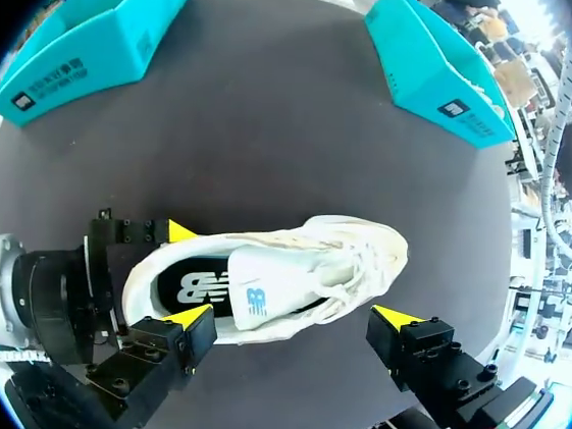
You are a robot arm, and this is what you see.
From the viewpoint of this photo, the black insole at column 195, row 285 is 17.6 centimeters away.
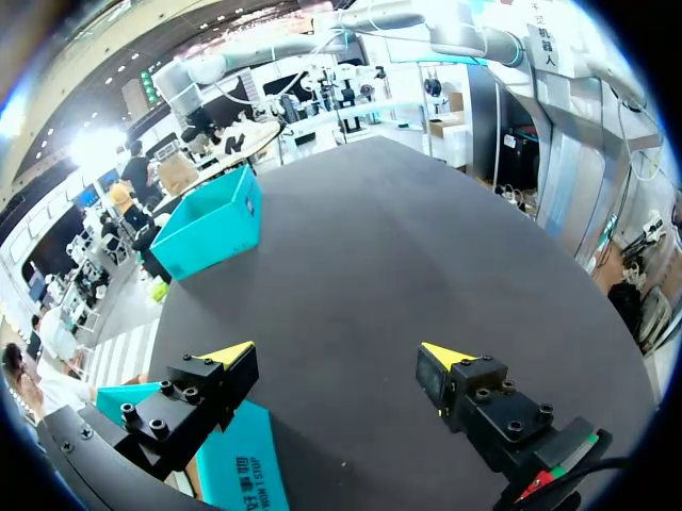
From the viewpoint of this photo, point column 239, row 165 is 187.0 centimeters away.
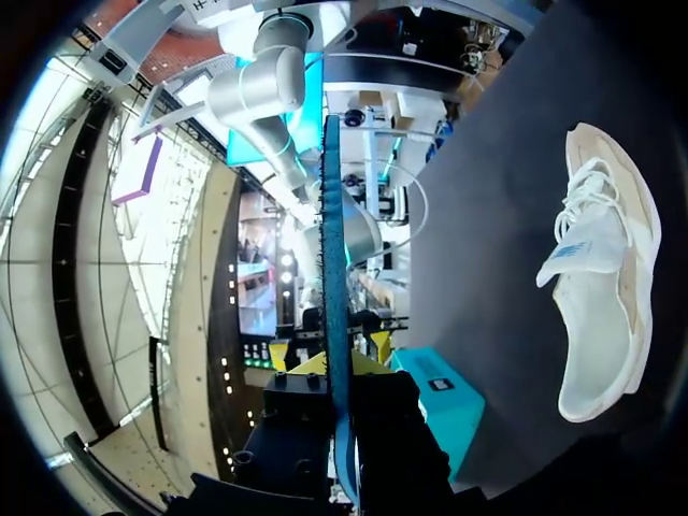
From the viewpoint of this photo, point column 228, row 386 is 549.0 centimeters away.
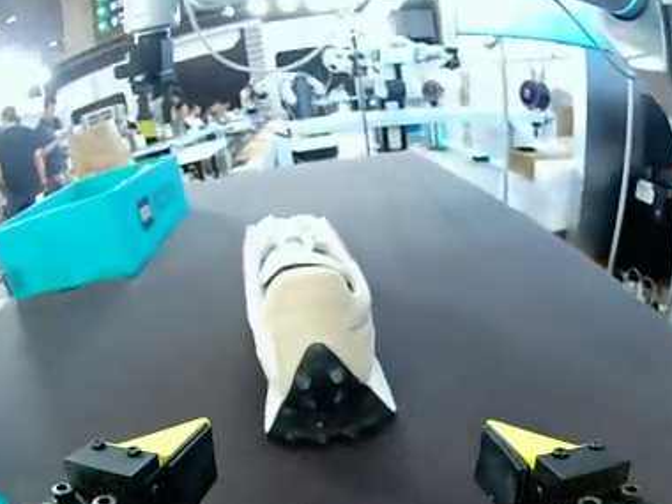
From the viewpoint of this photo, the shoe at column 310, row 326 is 20.8 centimeters away.
